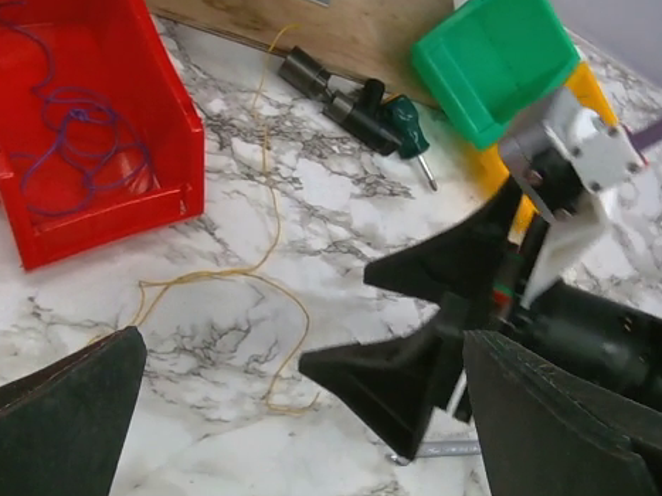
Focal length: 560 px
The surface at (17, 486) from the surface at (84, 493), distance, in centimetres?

2.7 cm.

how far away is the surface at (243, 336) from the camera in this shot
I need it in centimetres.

40.8 cm.

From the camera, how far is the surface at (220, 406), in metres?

0.384 m.

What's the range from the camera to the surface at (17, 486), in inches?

3.3 in.

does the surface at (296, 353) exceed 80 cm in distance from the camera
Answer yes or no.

No.

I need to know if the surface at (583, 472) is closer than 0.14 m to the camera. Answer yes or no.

Yes.

